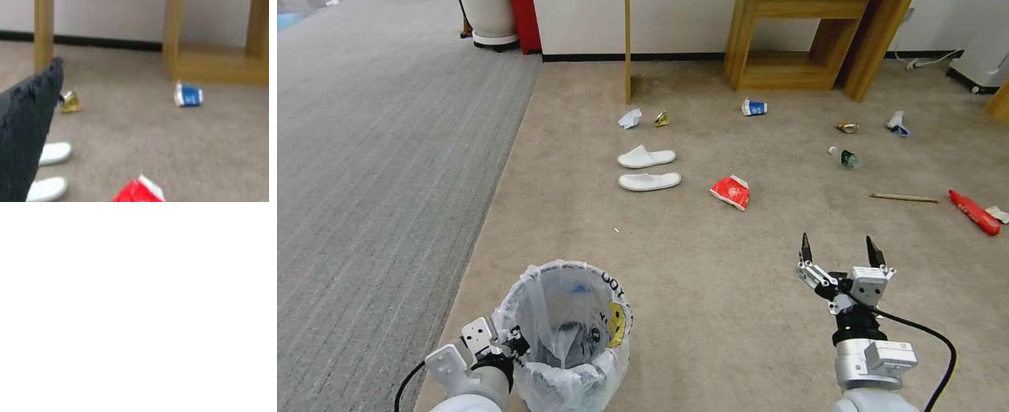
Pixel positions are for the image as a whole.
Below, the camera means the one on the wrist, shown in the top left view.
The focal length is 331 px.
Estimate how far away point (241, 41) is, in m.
2.262
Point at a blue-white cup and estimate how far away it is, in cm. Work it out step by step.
Position in the image: (188, 94)
Edges: (175, 94), (202, 94)
Span in pixels = 202 - 175 = 27 px
True span ~ 12.5 cm
Depth = focal length * true span / span in pixels = 331 * 12.5 / 27 = 153.2 cm
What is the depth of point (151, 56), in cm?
206.6
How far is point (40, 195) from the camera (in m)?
0.844
